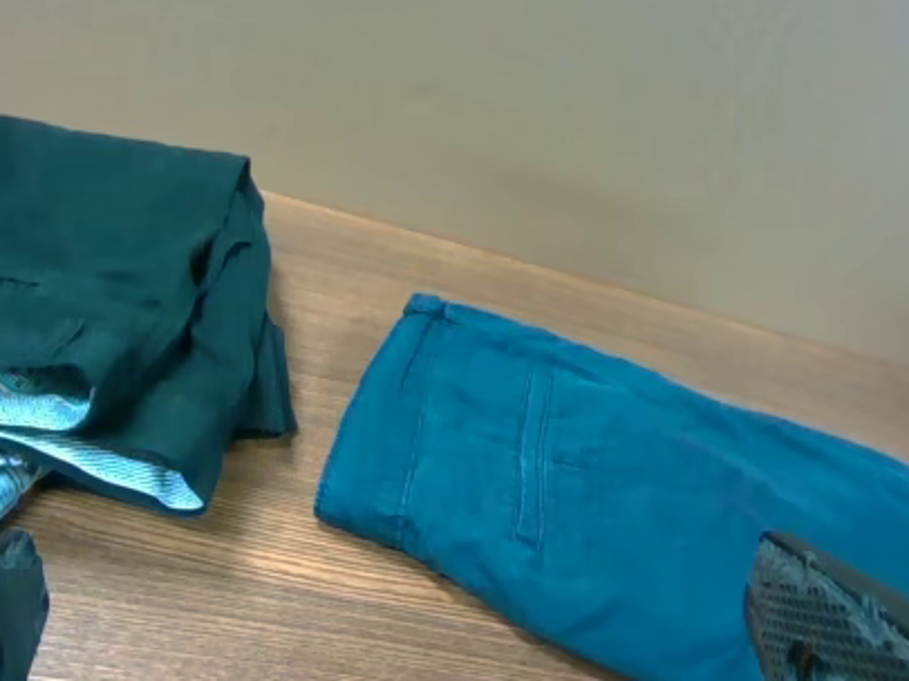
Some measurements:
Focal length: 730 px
The gripper must shift which way to line up with the dark garment located at x=576, y=487, left or right?
(A) left
(B) right
-> B
Quick one: depth of the dark garment located at x=576, y=487?
(A) 377 mm
(B) 586 mm
-> A
